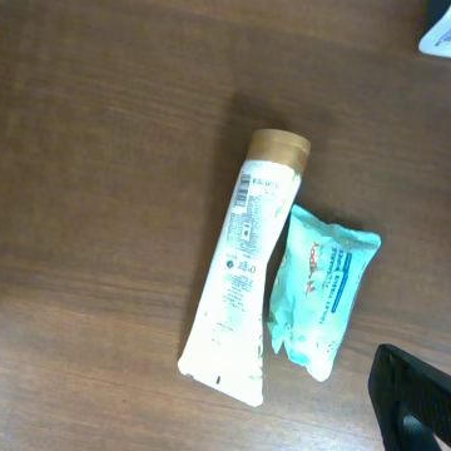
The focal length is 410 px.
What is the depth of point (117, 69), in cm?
35.7
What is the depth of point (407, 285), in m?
0.36
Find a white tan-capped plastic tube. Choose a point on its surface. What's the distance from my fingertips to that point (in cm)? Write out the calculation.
Where the fingertips would meet: pixel (168, 370), depth: about 9.5 cm
White tan-capped plastic tube: pixel (223, 352), depth: about 32.4 cm
Ahead = object depth - fingertip depth = 32.4 - 9.5 = 22.9 cm
Right of the fingertips: about 4.1 cm
Down from the fingertips: about 6.7 cm
Distance = sqrt(ahead^2 + right^2 + down^2) = sqrt(22.9^2 + 4.1^2 + 6.7^2) = 24.2 cm
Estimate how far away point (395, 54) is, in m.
0.36
